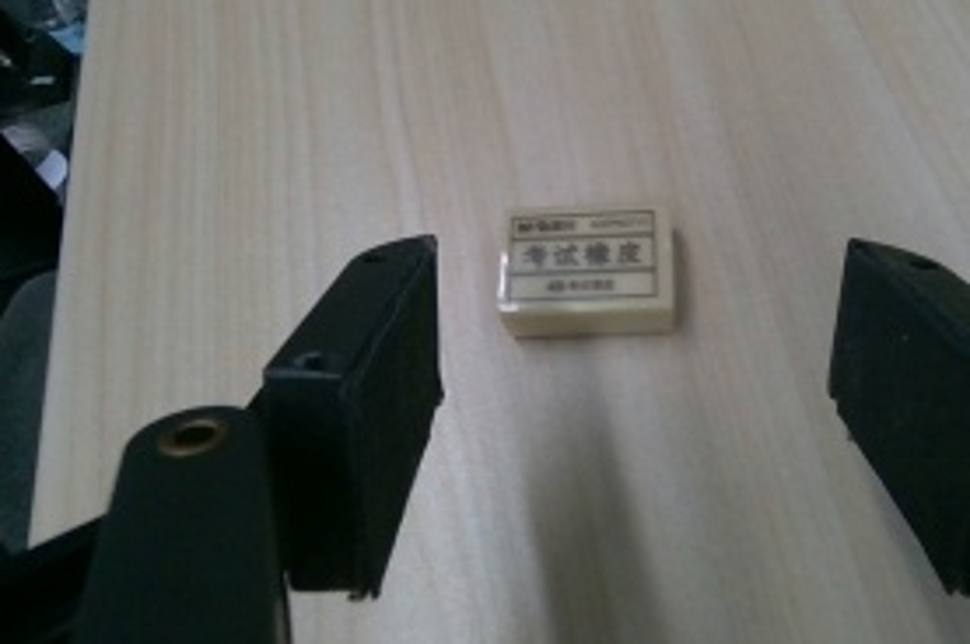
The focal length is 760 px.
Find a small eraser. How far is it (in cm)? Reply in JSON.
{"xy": [586, 285], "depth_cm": 13.9}
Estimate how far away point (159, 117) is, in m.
0.188
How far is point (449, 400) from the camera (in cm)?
14.6
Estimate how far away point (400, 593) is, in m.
0.132
